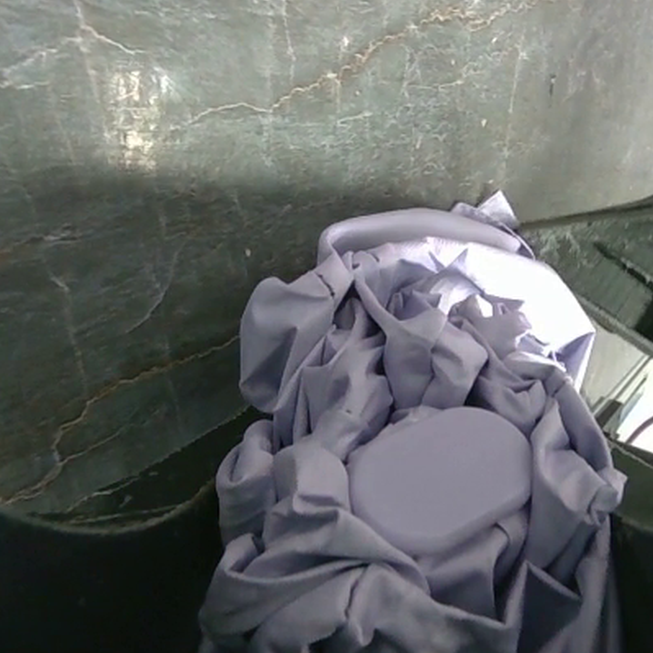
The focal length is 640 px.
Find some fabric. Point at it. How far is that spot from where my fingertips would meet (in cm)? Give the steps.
Where the fingertips would meet: pixel (402, 381), depth ≈ 14.9 cm
Fabric: pixel (424, 311), depth ≈ 10.6 cm
Forward = object depth − fingertip depth = 10.6 − 14.9 = -4.3 cm
Right of the fingertips ≈ 0.4 cm
Down from the fingertips ≈ -1.7 cm
Straight-line distance = √(forward² + right² + down²) = √((-4.3)² + 0.4² + (-1.7)²) = 4.6 cm
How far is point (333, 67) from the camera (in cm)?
15.0
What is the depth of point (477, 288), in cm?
13.0
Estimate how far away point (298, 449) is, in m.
0.089
